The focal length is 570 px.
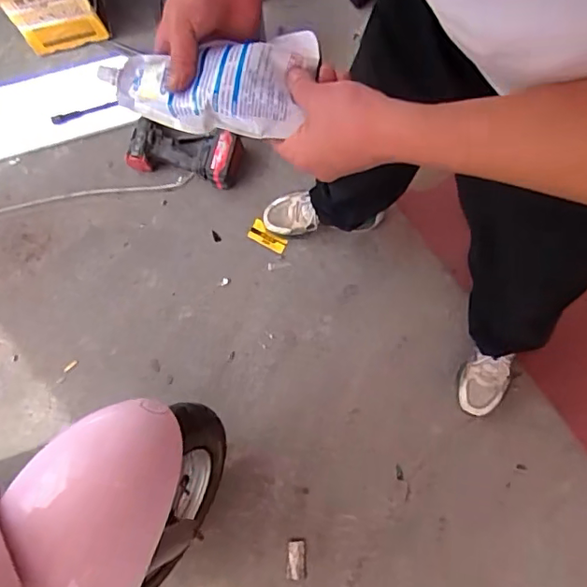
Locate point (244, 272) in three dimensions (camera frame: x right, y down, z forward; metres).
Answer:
(-0.107, -0.046, 1.244)

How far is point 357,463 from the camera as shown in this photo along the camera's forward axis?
116.3 centimetres

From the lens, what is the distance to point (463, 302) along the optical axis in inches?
46.60

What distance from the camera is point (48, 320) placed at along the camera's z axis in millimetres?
1209

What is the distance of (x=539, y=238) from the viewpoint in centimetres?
65.1

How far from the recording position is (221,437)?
1049 millimetres

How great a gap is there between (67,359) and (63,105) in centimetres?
54.8

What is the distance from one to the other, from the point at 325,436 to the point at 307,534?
7.59 inches

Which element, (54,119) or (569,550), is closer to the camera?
(569,550)

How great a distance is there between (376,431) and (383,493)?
0.12 metres

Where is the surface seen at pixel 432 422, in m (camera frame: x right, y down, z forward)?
(0.284, 0.263, 1.164)

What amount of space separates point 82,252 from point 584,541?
118.1 cm

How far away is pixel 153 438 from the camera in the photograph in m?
0.83

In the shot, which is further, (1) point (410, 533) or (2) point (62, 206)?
(2) point (62, 206)

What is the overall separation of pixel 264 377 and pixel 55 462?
49.4cm

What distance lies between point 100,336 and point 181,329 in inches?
6.77

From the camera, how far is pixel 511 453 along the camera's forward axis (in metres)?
1.16

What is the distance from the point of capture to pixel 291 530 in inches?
45.12

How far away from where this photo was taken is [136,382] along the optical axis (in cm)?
119.6

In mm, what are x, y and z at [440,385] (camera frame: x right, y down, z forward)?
(303, 190, 1173)
